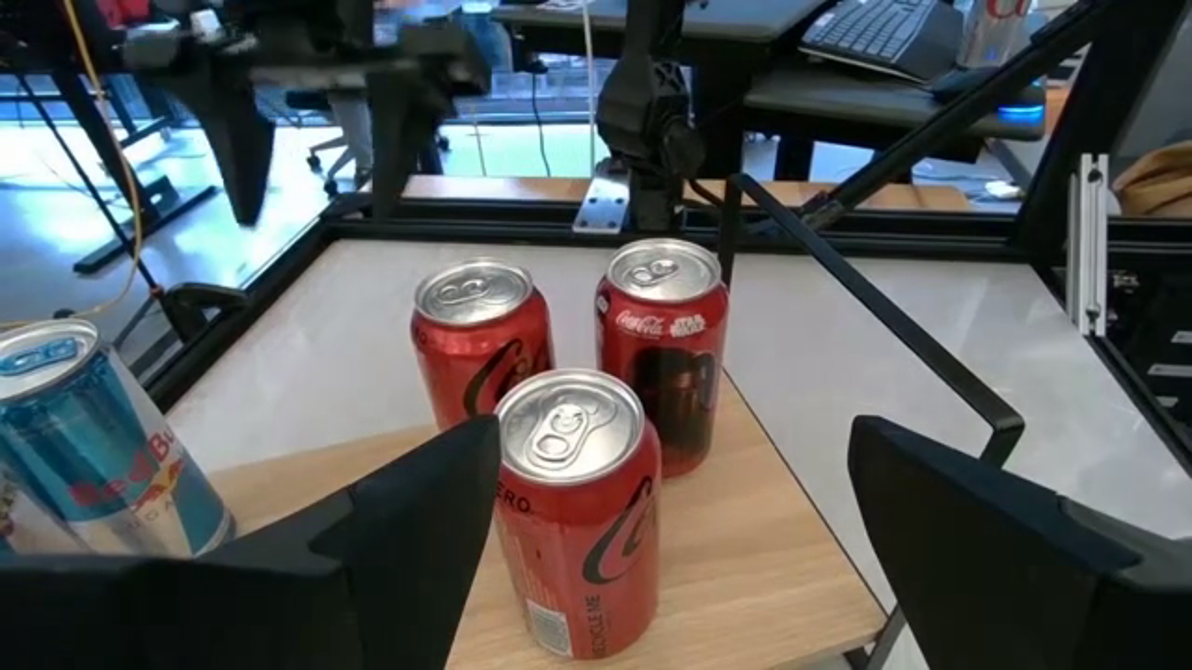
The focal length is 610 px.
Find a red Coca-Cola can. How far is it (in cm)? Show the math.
Pixel: (481, 315)
Edges: (418, 356), (548, 316)
Apparent size = √((548 − 418)² + (356 − 316)²) = 136 px
True size ≈ 6.3 cm
Depth = focal length × true size / apparent size = 610 × 6.3 / 136 = 28.3 cm
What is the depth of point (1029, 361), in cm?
46.9
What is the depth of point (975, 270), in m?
0.57
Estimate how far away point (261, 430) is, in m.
0.44
